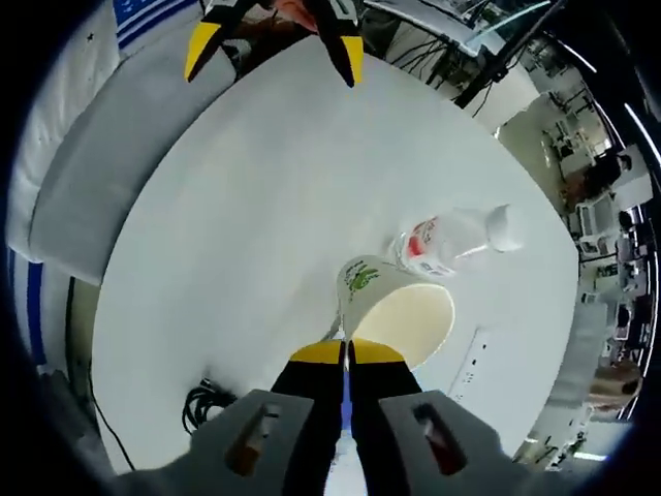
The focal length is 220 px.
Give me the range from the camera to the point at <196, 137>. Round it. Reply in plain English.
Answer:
Somewhere near 25 centimeters.
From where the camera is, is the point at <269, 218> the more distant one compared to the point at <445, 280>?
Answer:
no
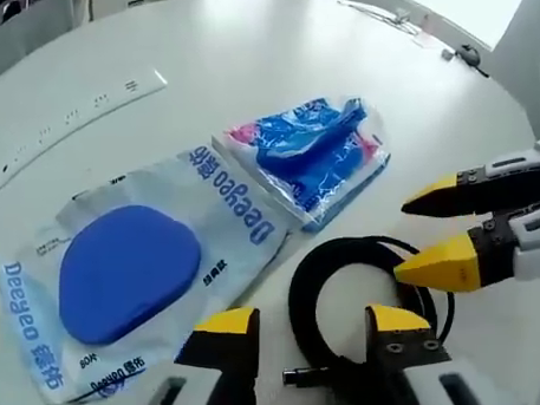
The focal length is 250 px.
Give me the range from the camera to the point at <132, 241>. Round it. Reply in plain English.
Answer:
Somewhere near 14 centimeters.
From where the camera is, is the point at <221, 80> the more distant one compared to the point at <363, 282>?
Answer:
yes
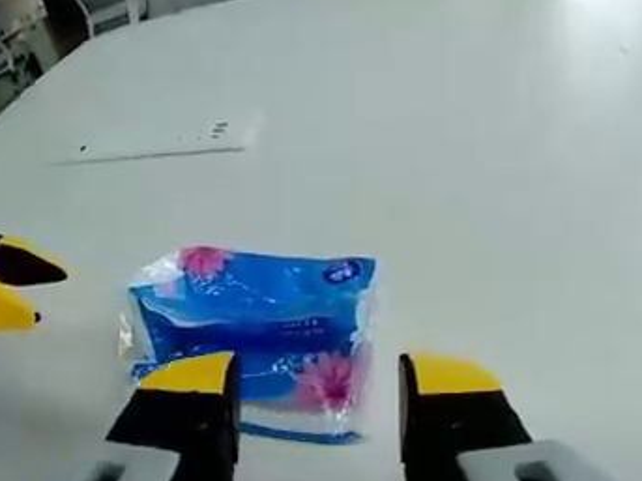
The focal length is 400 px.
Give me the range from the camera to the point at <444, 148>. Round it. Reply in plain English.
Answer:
Somewhere near 30 centimeters.
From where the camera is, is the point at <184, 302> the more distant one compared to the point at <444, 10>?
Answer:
no
